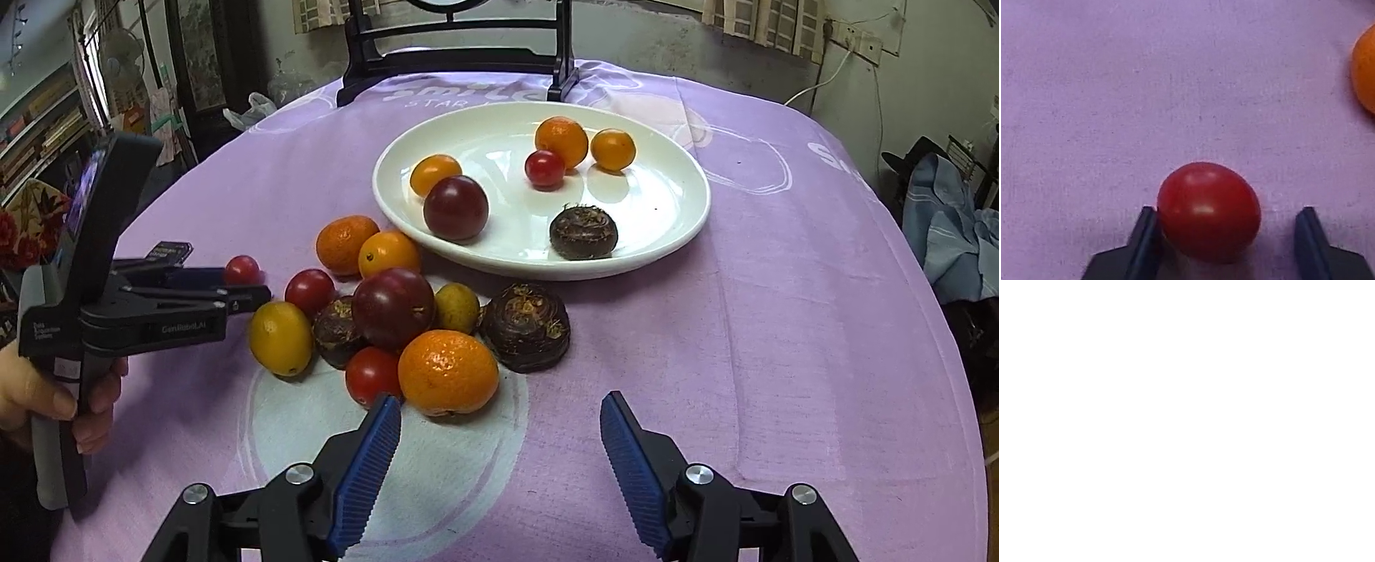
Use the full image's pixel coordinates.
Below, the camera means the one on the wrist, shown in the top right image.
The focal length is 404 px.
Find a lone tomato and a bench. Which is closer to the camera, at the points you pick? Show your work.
Lone tomato: pixel (1208, 211), depth ≈ 10.6 cm
Bench: pixel (1102, 4), depth ≈ 18.1 cm
Depths: 10.6 < 18.1
Closer: lone tomato
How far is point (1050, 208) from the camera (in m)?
0.129
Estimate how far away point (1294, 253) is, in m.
0.119
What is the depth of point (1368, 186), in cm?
13.3
